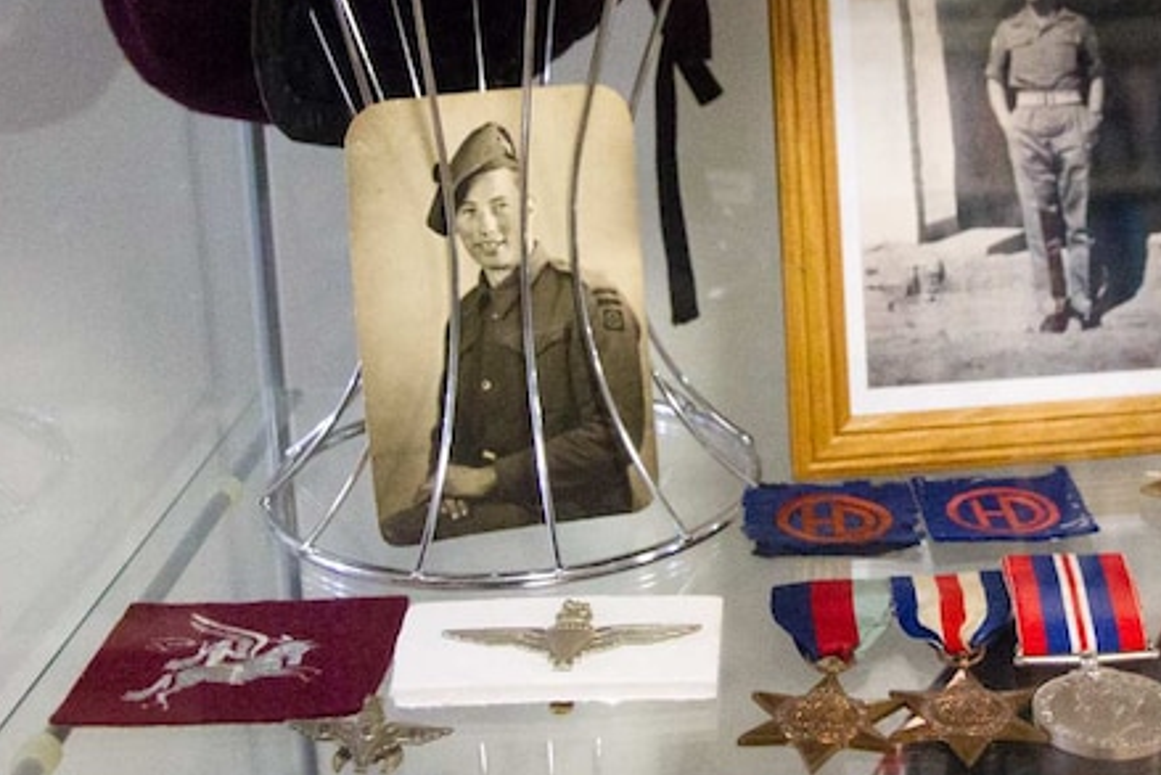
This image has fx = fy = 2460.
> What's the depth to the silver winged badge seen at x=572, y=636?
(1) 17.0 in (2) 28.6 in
2
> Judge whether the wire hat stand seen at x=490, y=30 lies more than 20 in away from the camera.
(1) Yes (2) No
1
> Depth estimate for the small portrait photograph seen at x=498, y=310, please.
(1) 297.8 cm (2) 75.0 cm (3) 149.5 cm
2
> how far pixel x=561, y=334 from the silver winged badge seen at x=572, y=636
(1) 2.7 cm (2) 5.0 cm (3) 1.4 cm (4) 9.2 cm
4
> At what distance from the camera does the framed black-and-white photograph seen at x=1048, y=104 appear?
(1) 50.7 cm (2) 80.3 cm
2
